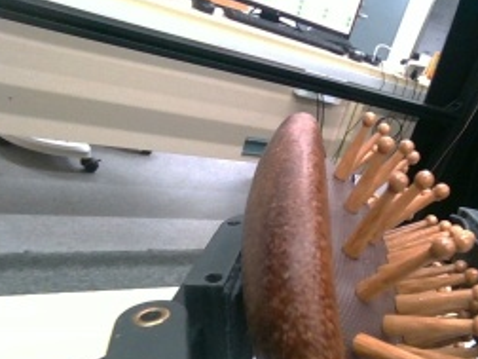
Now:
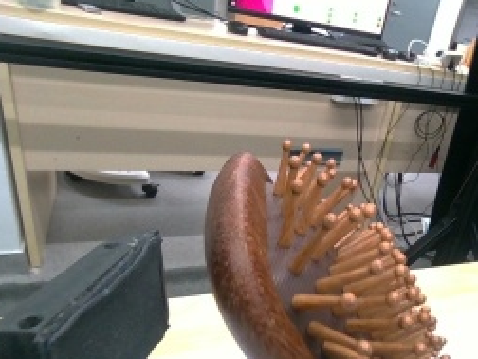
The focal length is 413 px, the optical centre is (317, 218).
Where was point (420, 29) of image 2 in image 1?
[385, 35]
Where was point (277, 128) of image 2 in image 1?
[235, 115]
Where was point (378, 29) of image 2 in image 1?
[347, 29]
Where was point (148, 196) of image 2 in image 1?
[87, 171]
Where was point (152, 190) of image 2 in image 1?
[92, 165]
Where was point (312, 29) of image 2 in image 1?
[280, 18]
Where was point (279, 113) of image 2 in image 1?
[239, 99]
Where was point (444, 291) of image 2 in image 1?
hidden
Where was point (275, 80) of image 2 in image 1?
[240, 65]
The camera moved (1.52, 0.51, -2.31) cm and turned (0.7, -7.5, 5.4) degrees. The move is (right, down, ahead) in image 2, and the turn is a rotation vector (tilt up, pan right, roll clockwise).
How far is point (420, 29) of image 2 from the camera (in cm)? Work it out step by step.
Match in image 1: (385, 35)
Lens distortion: small
With the camera's turn undone = (385, 35) rotated by (-0.7, 7.5, -5.4) degrees = (423, 28)
Disparity in x = 423 - 420 = 3 px, too small to triangulate
Depth by eye: about 452.2 cm
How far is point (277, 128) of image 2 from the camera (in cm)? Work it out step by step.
Match in image 1: (235, 115)
Lens distortion: small
With the camera's turn undone = (235, 115) rotated by (-0.7, 7.5, -5.4) degrees = (281, 128)
Disparity in x = 281 - 277 = 4 px, too small to triangulate
Depth by eye: about 137.0 cm
